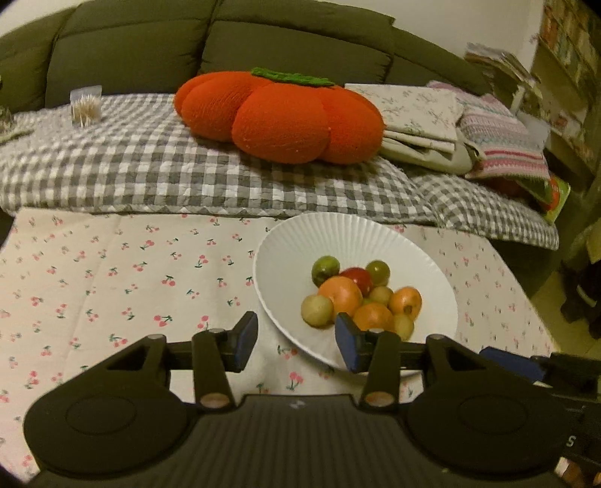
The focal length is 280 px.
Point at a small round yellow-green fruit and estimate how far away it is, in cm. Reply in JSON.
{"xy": [316, 307], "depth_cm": 22.2}
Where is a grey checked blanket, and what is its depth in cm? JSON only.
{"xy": [141, 160], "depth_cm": 32.2}
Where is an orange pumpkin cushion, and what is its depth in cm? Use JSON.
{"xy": [280, 122], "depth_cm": 32.1}
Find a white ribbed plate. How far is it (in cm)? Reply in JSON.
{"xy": [286, 255], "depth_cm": 28.4}
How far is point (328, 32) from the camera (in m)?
0.66
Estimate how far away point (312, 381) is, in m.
0.21
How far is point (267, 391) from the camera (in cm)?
19.8
